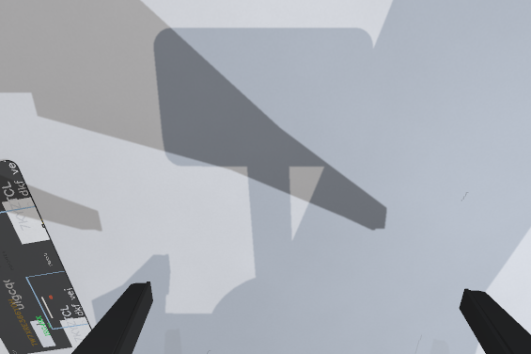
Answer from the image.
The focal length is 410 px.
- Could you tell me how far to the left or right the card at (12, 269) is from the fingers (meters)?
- left by 0.115 meters
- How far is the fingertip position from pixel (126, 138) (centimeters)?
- about 8.1 centimeters
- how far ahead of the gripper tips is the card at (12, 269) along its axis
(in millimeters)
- about 24 millimeters
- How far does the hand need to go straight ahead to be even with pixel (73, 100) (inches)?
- about 1.1 inches
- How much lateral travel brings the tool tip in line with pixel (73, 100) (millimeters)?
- left by 78 millimeters
